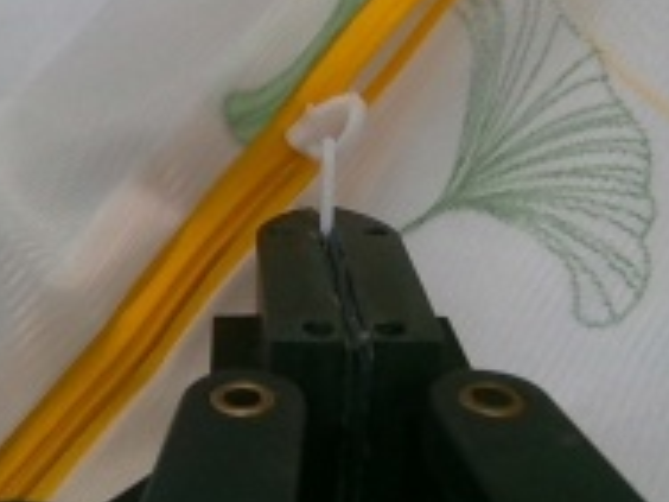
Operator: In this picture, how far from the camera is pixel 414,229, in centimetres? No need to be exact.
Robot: 13 centimetres
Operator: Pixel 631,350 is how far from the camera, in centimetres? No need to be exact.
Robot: 12 centimetres
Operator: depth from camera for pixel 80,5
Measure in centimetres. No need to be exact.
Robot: 17 centimetres
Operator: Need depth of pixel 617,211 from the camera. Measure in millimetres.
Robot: 137 millimetres
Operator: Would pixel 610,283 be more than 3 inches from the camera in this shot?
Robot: yep
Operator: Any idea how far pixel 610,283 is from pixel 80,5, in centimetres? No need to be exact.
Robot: 12 centimetres
